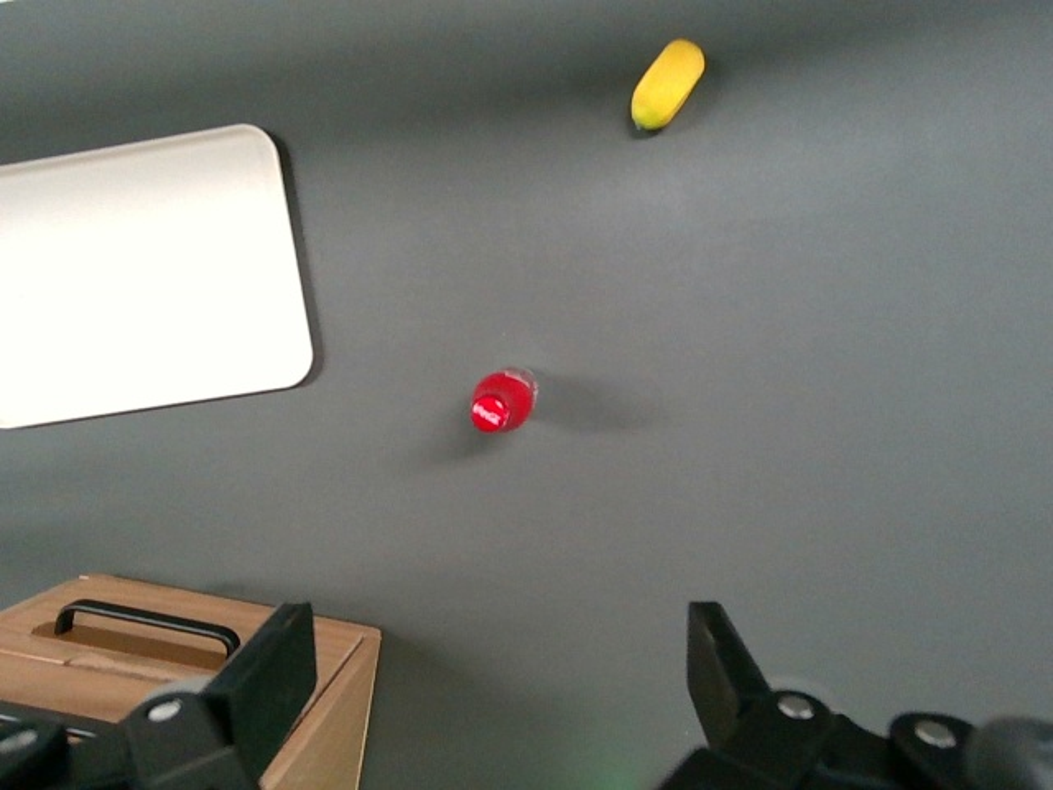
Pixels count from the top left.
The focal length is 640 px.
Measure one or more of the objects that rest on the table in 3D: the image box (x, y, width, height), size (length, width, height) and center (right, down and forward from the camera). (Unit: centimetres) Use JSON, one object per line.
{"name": "red bottle", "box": [471, 367, 67, 66], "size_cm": [4.7, 4.0, 17.9], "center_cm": [-1.6, 0.0, 56.0]}
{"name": "yellow plastic fruit", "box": [630, 40, 76, 92], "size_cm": [7.8, 4.3, 5.5], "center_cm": [12.9, -28.5, 58.8]}

